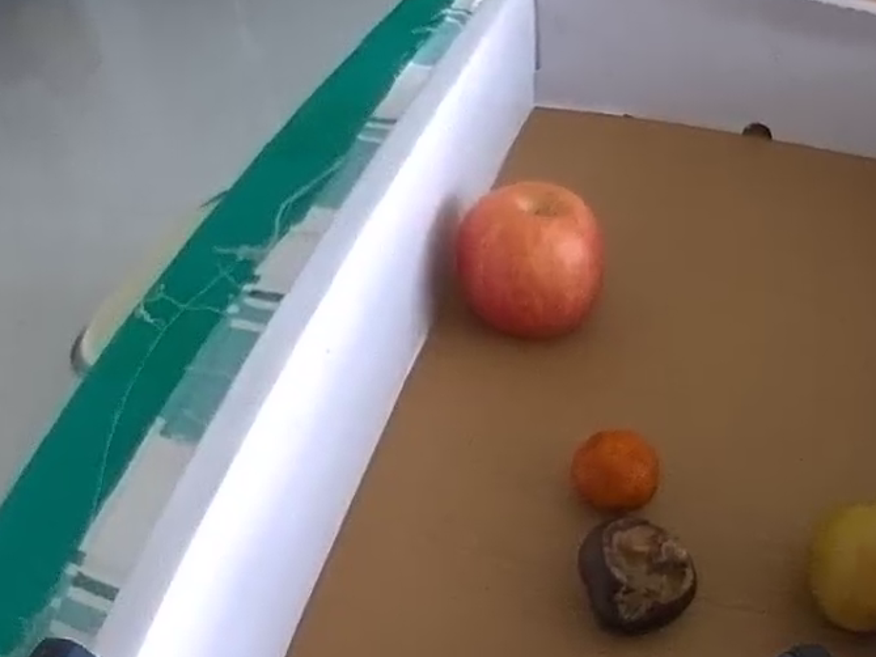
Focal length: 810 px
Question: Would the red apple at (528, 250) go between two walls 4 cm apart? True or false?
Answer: False.

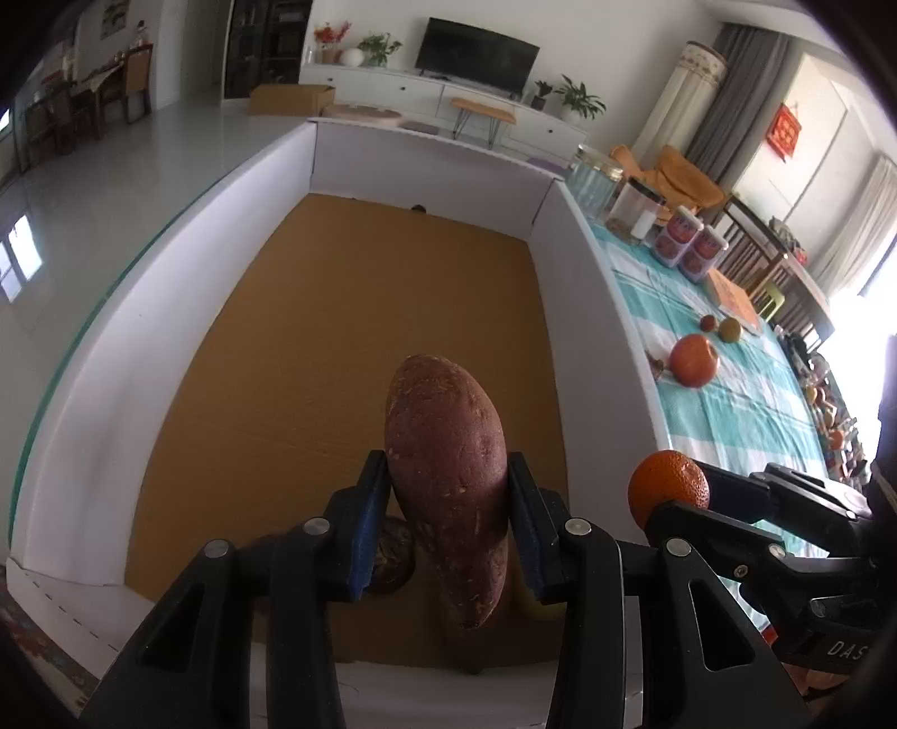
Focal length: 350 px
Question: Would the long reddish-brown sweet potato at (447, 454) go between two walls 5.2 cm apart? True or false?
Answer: True.

